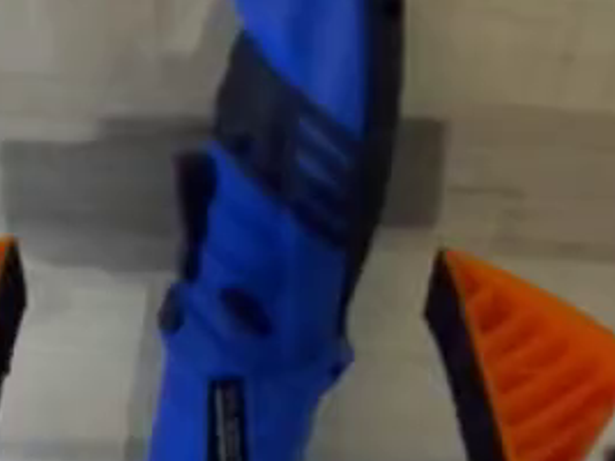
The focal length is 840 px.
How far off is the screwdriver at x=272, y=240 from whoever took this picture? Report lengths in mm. ~218 mm.
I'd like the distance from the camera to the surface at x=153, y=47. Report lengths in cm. ~23.7 cm.
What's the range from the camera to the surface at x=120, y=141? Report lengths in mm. ~247 mm.
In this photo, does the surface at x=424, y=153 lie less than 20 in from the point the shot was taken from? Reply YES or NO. YES.
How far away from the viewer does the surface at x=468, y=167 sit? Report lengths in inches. ~10.3 in.
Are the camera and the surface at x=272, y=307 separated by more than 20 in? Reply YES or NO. NO.
